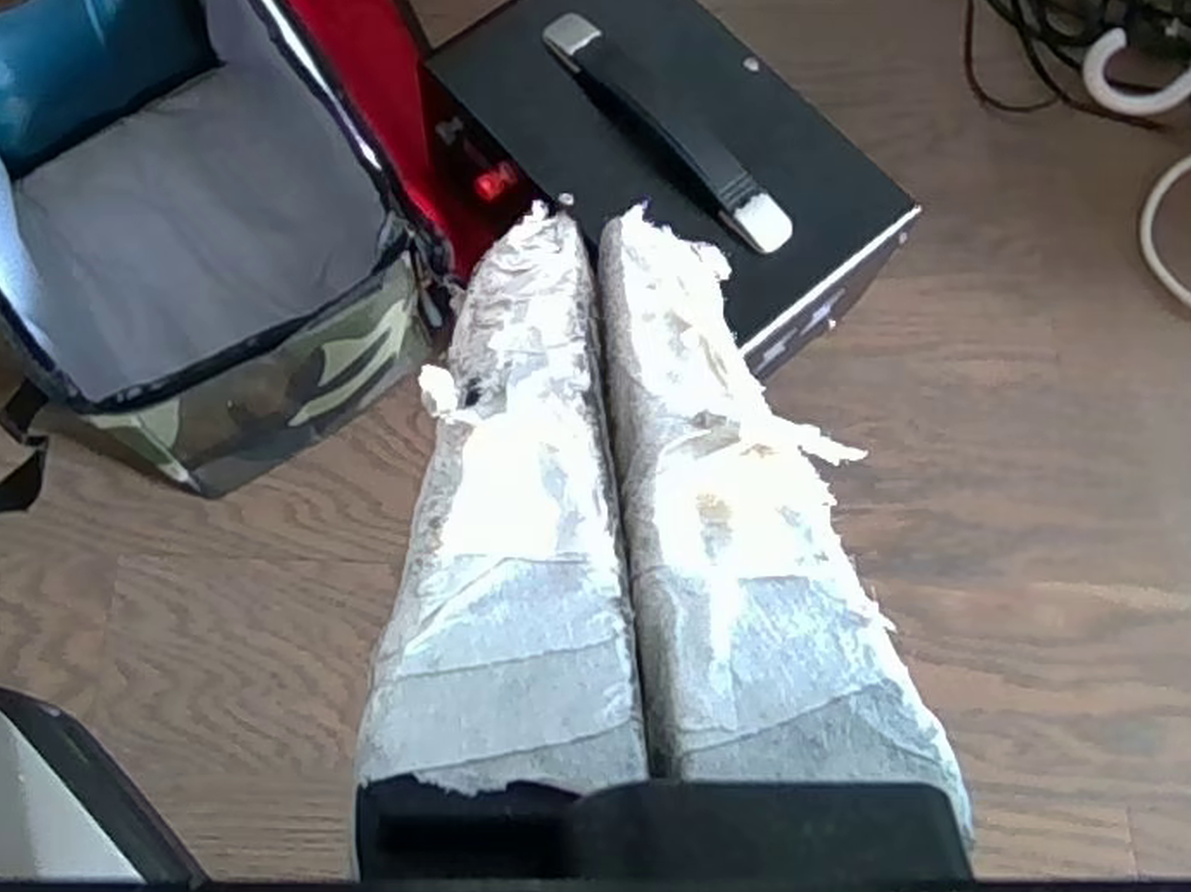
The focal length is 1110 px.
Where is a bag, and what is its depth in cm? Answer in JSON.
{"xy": [209, 245], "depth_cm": 79.3}
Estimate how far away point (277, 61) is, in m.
0.72
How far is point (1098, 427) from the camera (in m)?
0.73
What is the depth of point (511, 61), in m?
0.68
